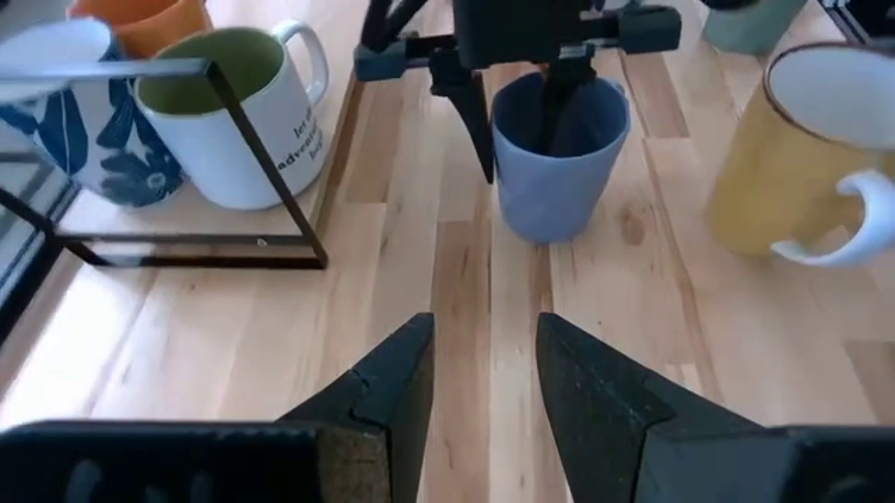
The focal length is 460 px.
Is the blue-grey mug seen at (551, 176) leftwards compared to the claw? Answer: No.
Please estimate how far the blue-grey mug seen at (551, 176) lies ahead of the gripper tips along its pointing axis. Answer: 0.180m.
